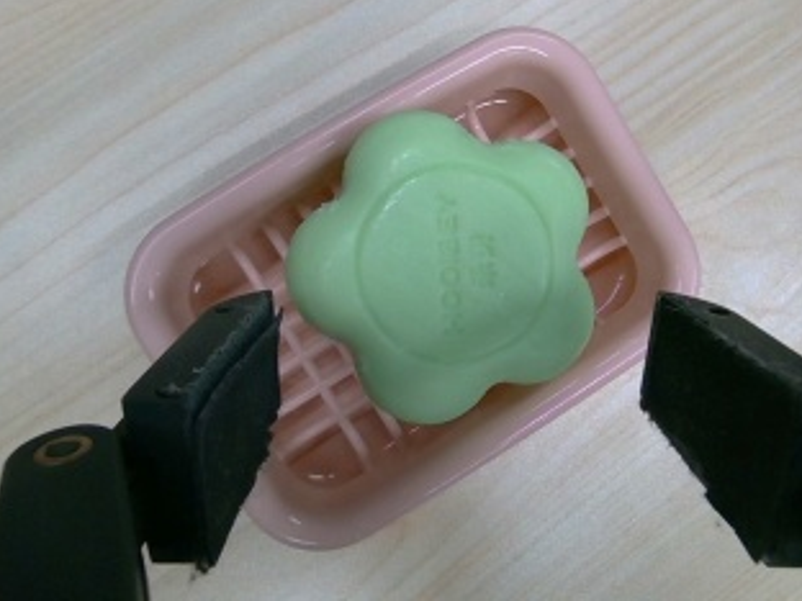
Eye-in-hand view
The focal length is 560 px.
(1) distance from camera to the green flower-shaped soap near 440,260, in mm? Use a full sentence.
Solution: The green flower-shaped soap near 440,260 has a depth from the camera of 107 millimetres.
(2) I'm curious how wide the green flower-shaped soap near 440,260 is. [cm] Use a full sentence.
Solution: The green flower-shaped soap near 440,260 has a width of 5.8 centimetres.
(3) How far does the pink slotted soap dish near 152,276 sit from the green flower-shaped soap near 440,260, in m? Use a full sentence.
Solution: A string stretched from the green flower-shaped soap near 440,260 to the pink slotted soap dish near 152,276 would measure 0.067 metres.
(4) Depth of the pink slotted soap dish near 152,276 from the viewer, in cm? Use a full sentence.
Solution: The distance between the lens and the pink slotted soap dish near 152,276 is 12.5 centimetres.
